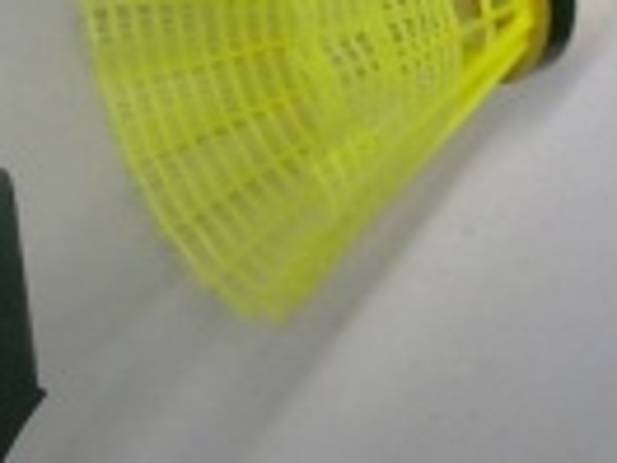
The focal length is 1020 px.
<question>is the camera less than 300 mm away from point (x=91, y=208)
(yes/no)</question>
<answer>Yes.</answer>
<question>What depth would a depth sensor at the camera report for point (x=44, y=198)? A rough figure will do.</question>
<answer>Approximately 164 mm.</answer>
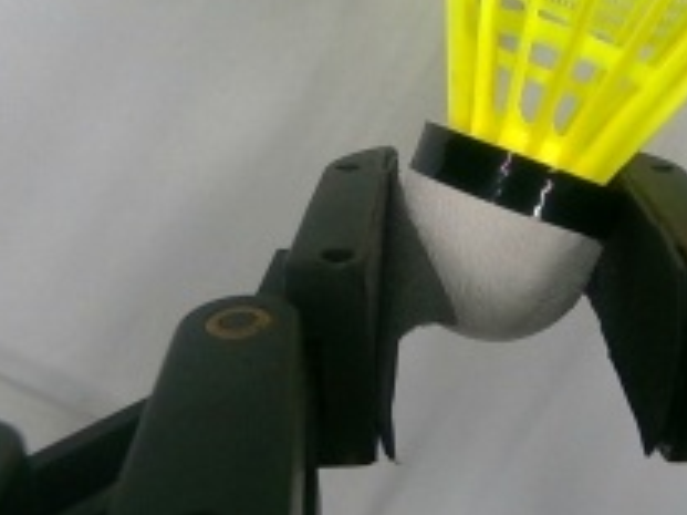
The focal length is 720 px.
<question>is the camera less than 200 mm away from point (x=207, y=194)
(yes/no)</question>
<answer>Yes.</answer>
<question>What depth would a depth sensor at the camera report for point (x=147, y=68)? A rough figure will do.</question>
<answer>Approximately 145 mm.</answer>
